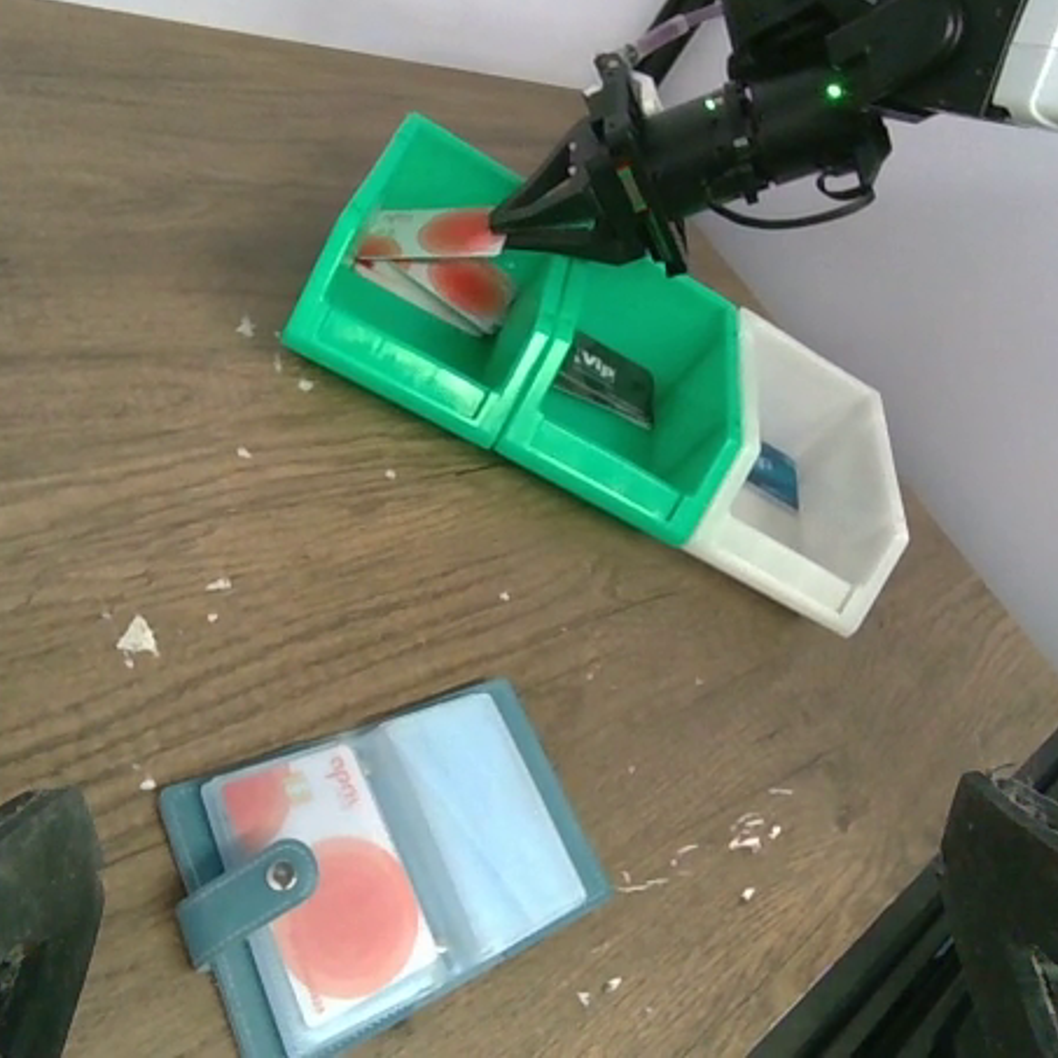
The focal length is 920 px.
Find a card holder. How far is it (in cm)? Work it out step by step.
Position in the image: (370, 865)
Endpoints: (315, 743), (435, 996)
Apparent size = √((435 - 315)² + (996 - 743)²) = 280 px
Real size ≈ 10.0 cm
Distance from the camera = focal length · real size / apparent size = 920 · 10.0 / 280 = 32.9 cm
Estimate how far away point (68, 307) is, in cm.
43.5
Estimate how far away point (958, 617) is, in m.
0.663
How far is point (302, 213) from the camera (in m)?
0.568
